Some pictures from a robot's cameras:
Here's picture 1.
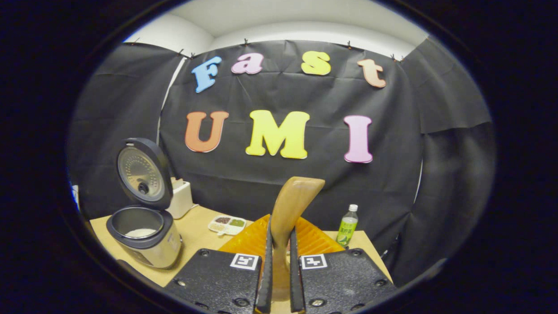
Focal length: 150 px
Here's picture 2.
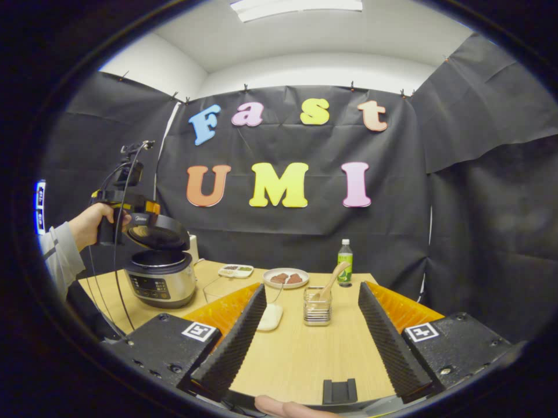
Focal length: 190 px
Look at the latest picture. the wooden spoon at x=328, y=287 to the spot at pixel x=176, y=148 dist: 140.9 centimeters
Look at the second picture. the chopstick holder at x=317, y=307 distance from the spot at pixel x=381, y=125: 121.0 centimeters
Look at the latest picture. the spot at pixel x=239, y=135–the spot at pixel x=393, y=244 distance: 127.6 centimeters
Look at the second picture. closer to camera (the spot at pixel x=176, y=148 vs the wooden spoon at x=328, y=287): the wooden spoon at x=328, y=287
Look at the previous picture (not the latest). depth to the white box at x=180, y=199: 56.8 centimeters
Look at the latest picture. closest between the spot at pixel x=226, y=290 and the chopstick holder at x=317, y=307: the chopstick holder at x=317, y=307
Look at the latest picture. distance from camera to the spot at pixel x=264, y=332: 38.6 centimeters
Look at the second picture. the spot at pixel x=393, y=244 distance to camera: 92.0 centimeters
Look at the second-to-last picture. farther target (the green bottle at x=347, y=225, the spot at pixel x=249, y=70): the spot at pixel x=249, y=70
